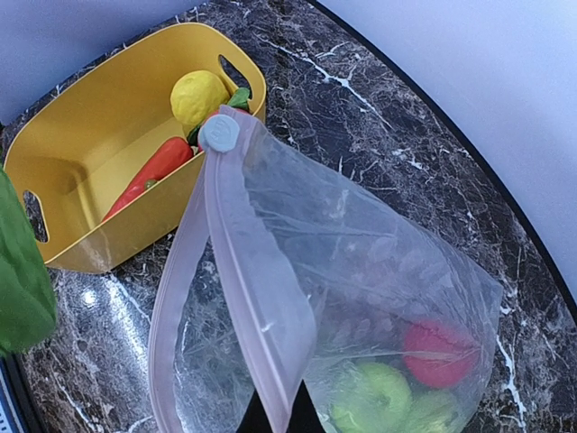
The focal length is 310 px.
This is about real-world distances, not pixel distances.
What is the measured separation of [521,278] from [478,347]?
0.11 metres

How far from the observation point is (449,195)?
351 mm

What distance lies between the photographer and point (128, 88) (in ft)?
1.17

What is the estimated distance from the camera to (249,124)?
0.12 m

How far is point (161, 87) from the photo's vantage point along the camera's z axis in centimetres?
38.5

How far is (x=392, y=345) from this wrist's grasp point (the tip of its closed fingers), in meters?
0.23

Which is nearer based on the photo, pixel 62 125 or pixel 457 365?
pixel 457 365

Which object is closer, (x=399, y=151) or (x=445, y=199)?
(x=445, y=199)

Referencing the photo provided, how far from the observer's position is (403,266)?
30.1 centimetres

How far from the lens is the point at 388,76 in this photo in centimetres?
41.9

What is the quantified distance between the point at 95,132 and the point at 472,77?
52.1 cm

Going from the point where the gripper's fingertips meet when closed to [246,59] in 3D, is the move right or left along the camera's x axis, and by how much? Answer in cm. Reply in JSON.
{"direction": "left", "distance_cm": 3.5}

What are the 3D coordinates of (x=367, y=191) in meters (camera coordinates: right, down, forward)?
(0.102, -0.030, 0.352)

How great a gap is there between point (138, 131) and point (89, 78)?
0.11 m

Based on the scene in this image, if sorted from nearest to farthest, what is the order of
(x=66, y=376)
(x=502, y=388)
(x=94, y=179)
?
(x=502, y=388) → (x=66, y=376) → (x=94, y=179)

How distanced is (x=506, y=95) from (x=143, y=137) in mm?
489

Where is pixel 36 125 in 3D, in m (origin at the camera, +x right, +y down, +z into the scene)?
(-0.310, -0.116, 0.296)

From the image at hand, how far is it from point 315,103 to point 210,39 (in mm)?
166

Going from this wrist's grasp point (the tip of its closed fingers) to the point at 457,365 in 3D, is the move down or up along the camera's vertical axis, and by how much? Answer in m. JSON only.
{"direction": "down", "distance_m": 0.108}

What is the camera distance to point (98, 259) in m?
0.28

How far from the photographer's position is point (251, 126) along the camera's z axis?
0.12m

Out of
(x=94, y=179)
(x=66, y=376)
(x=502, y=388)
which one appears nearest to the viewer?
(x=502, y=388)

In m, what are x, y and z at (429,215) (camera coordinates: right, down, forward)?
(0.180, -0.002, 0.344)

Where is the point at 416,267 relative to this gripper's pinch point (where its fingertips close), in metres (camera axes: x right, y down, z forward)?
(0.144, 0.001, 0.209)

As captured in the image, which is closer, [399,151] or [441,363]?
[441,363]

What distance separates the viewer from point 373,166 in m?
0.37

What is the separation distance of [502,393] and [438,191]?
27.0cm
